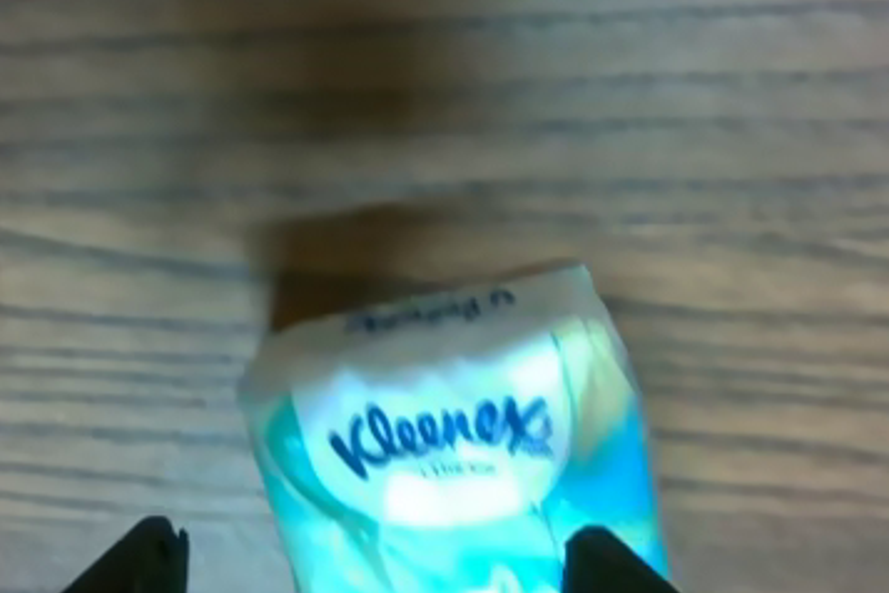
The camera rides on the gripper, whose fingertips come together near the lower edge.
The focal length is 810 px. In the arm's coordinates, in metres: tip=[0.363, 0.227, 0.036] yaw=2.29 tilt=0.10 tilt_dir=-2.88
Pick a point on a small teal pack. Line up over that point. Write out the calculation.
Small teal pack: at (444, 404)
Going straight down, the gripper lands at: (390, 487)
Offset right in the image ≈ 0.008 m
Offset up in the image ≈ 0.012 m
Image right, in the arm's axes = (cos(yaw), sin(yaw)) = (cos(2.29), sin(2.29)) = (-0.659, 0.752)
Image up, in the arm's axes = (-sin(yaw), cos(yaw)) = (-0.752, -0.659)
Move = offset right × image right + offset up × image up = 0.008 × (-0.659, 0.752) + 0.012 × (-0.752, -0.659) = (-0.014, -0.002) m
Goal = tip + move = (0.363, 0.227) + (-0.014, -0.002) = (0.349, 0.225) m
Length of the move = √((-0.014)² + (-0.002)²) = 0.014 m
Already lined up (within 0.02 m)? 0.014 < 0.02, so yes
